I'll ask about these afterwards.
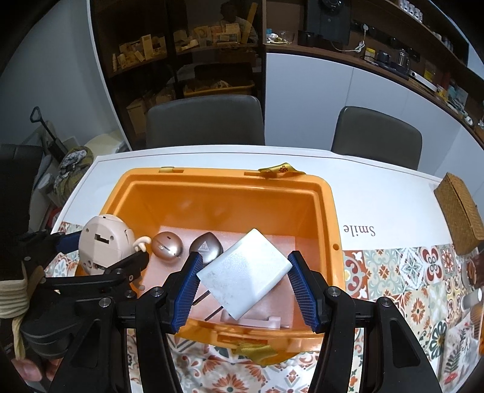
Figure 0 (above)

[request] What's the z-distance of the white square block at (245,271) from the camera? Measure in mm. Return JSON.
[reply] {"result_mm": 100}
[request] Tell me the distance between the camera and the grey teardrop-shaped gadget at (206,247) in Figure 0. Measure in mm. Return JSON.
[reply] {"result_mm": 283}
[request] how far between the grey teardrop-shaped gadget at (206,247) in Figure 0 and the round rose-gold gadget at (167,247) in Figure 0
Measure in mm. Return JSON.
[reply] {"result_mm": 68}
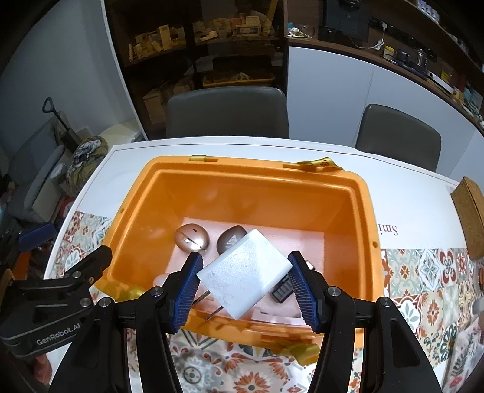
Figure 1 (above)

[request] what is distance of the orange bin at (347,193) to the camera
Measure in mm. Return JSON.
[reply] {"result_mm": 208}
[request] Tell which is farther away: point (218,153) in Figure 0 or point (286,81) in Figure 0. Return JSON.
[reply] {"result": "point (286,81) in Figure 0"}
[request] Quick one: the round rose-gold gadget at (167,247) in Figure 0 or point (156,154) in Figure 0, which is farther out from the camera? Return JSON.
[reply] {"result": "point (156,154) in Figure 0"}
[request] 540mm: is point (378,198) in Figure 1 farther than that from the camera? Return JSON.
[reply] {"result": false}
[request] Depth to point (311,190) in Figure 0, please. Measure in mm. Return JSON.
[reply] {"result_mm": 224}
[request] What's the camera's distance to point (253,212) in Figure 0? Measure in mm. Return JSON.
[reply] {"result_mm": 270}
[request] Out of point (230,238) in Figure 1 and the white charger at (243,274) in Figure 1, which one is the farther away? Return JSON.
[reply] {"result": "point (230,238) in Figure 1"}
